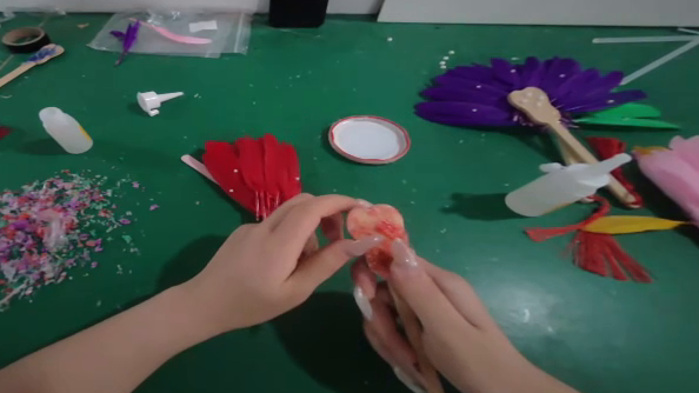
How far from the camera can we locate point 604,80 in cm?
45.8

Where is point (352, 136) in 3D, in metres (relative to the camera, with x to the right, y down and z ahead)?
(0.002, -0.078, 0.377)

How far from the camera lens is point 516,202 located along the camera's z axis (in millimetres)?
373

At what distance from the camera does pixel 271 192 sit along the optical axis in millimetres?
312

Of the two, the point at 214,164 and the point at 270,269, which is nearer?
the point at 270,269

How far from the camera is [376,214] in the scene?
228 mm

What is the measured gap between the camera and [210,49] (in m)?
0.426

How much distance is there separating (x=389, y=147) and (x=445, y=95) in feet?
0.383

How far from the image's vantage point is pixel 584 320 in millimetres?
340

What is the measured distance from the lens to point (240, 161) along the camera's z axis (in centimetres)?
31.4

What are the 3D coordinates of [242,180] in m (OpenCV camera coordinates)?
(-0.089, -0.016, 0.309)

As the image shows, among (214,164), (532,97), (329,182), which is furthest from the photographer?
(532,97)

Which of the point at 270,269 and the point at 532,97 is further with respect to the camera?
the point at 532,97

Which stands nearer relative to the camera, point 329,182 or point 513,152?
point 329,182

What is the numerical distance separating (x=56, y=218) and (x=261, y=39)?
0.389 m

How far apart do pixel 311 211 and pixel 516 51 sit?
449 millimetres

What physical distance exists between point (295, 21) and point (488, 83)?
0.847ft

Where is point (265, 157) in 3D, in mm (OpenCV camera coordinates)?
(-72, -44, 325)

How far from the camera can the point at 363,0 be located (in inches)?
19.20

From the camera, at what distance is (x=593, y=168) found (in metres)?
0.319

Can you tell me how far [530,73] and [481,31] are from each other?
147 mm

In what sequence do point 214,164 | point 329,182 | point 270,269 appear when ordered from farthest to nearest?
point 329,182, point 214,164, point 270,269

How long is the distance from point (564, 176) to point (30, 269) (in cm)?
41.0
